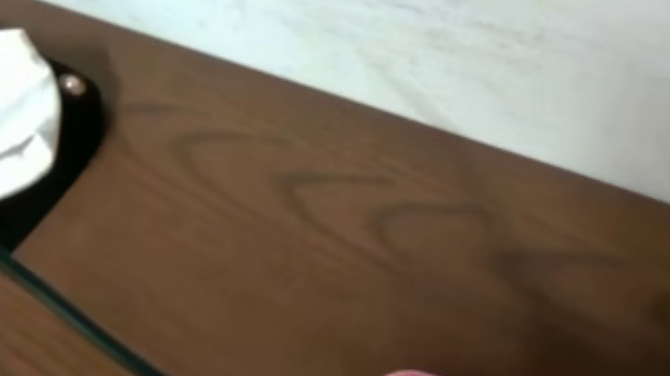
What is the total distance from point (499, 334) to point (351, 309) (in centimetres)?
12.0

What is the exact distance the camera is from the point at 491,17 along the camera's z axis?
48.2cm

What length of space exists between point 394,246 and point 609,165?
7.49 inches

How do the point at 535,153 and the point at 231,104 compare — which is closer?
the point at 535,153

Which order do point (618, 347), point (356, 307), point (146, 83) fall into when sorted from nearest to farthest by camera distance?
point (618, 347) → point (356, 307) → point (146, 83)

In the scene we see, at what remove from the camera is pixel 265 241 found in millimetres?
598

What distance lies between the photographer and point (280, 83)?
0.684 metres

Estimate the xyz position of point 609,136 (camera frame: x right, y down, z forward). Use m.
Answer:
(0.214, -0.040, 0.519)

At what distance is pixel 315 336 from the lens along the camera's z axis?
1.789ft

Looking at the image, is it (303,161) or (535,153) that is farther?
(303,161)

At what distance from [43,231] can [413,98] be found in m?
0.350

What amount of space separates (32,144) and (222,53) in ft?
0.645

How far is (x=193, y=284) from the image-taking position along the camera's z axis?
0.587 metres

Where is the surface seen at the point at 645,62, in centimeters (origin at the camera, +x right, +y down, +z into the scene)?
(20.6, -8.4, 44.3)

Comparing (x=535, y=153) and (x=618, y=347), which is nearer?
(x=618, y=347)

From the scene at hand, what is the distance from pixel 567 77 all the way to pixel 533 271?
157 millimetres

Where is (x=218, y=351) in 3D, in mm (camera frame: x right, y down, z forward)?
(-92, 132, 553)

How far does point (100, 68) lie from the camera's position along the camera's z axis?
0.731 metres

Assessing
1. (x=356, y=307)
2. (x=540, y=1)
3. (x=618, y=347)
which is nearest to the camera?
(x=540, y=1)

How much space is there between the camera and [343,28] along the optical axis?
22.63 inches

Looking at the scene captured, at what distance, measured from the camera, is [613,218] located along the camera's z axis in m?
0.553

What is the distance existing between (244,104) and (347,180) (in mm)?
136

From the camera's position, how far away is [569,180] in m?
0.579
